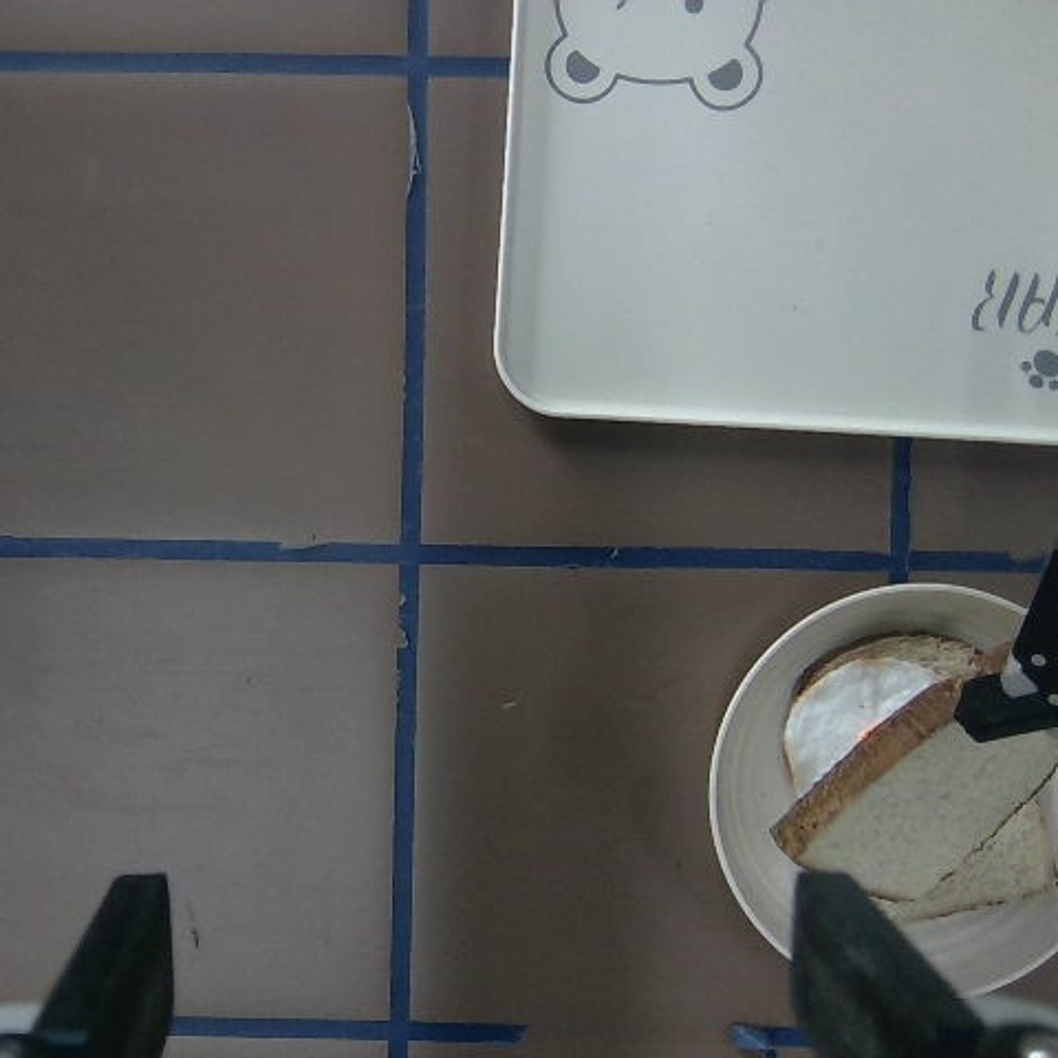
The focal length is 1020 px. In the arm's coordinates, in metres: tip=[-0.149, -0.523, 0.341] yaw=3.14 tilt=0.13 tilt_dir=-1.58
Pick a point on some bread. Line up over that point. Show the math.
Bread: at (920, 794)
Going straight down, the gripper lands at: (425, 663)
Gap right in the picture ~ 0.219 m
Gap up in the picture ~ -0.059 m
Picture right, in the arm's axes = (cos(yaw), sin(yaw)) = (cos(3.14), sin(3.14)) = (-1.000, 0.002)
Picture up, in the arm's axes = (-sin(yaw), cos(yaw)) = (-0.002, -1.000)
Move = gap right * picture right + gap up * picture up = 0.219 * (-1.000, 0.002) + (-0.059) * (-0.002, -1.000) = (-0.219, 0.059) m
Goal = tip + move = (-0.149, -0.523) + (-0.219, 0.059) = (-0.368, -0.464) m
Length of the move = sqrt((-0.219)**2 + 0.059**2) = 0.227 m
Lined up before moving (within 0.02 m)? 0.227 >= 0.02, so no
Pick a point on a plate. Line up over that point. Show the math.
Plate: at (984, 948)
Going straight down, the gripper lands at: (425, 663)
Gap right in the picture ~ 0.264 m
Gap up in the picture ~ -0.142 m
Picture right, in the arm's axes = (cos(yaw), sin(yaw)) = (cos(3.14), sin(3.14)) = (-1.000, 0.002)
Picture up, in the arm's axes = (-sin(yaw), cos(yaw)) = (-0.002, -1.000)
Move = gap right * picture right + gap up * picture up = 0.264 * (-1.000, 0.002) + (-0.142) * (-0.002, -1.000) = (-0.264, 0.143) m
Goal = tip + move = (-0.149, -0.523) + (-0.264, 0.143) = (-0.413, -0.380) m
Length of the move = sqrt((-0.264)**2 + 0.143**2) = 0.300 m
Lined up before moving (within 0.02 m)? 0.300 >= 0.02, so no
